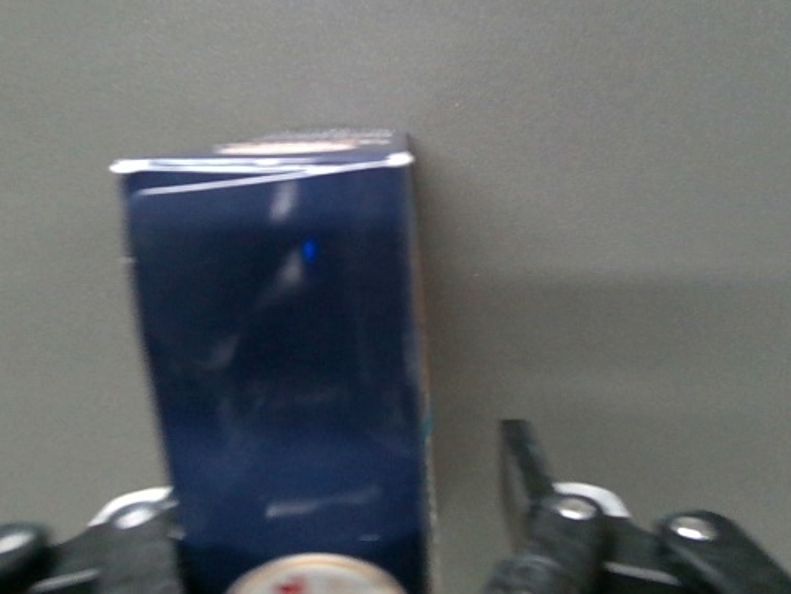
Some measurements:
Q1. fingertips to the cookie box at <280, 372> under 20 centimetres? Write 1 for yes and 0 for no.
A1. 1

